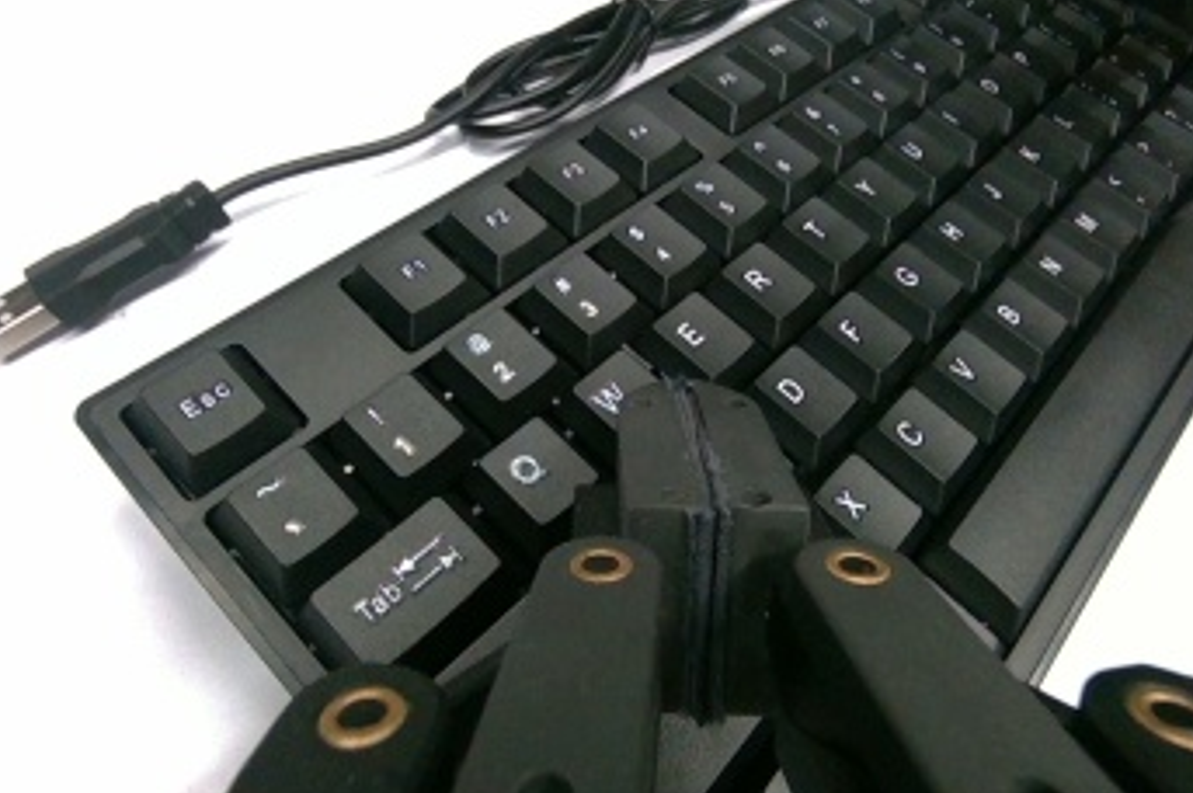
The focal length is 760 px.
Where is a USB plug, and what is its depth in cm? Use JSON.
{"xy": [74, 283], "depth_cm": 13.2}
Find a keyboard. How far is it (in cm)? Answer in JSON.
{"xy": [926, 220], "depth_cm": 15.4}
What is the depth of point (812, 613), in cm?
6.5
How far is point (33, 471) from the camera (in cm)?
12.2
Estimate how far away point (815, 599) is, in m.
0.065
